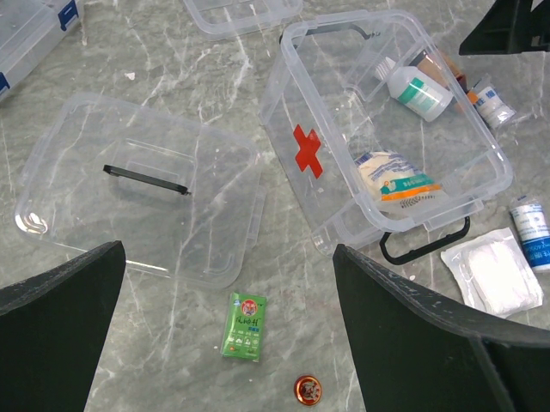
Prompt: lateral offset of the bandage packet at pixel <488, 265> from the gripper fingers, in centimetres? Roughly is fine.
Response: Roughly 29 cm to the right.

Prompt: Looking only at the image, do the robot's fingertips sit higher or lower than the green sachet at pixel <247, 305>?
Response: In the image, the robot's fingertips appear higher than the green sachet at pixel <247, 305>.

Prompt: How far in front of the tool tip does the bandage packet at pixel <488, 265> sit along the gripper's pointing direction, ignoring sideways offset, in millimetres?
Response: 140 mm forward.

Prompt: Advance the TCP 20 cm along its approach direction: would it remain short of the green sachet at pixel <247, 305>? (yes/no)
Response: No

